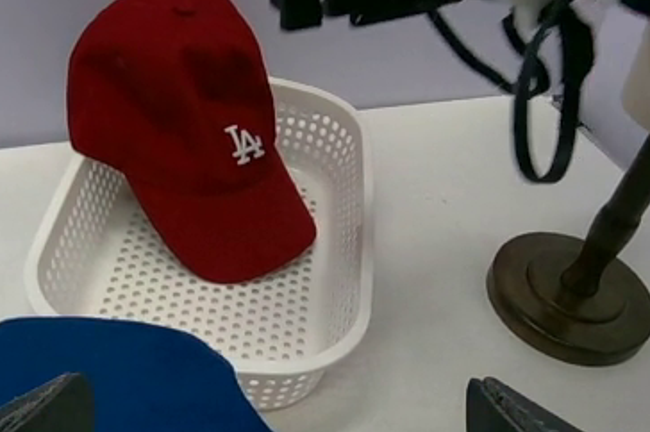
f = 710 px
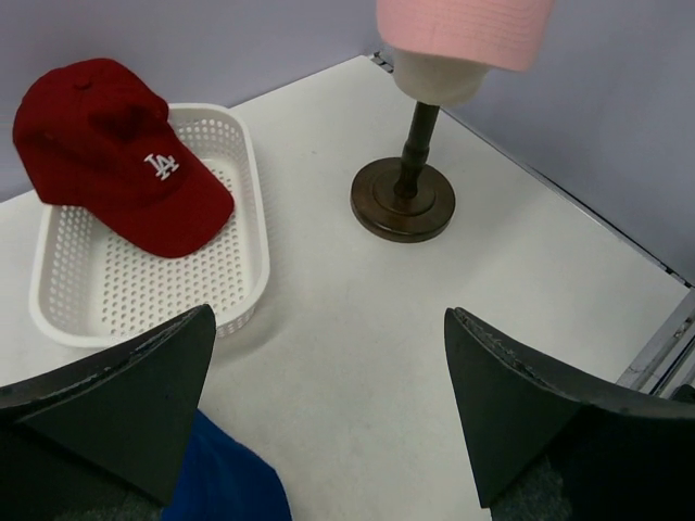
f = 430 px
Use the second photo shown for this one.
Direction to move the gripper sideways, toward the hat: left.
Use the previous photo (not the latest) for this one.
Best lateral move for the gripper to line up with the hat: left.
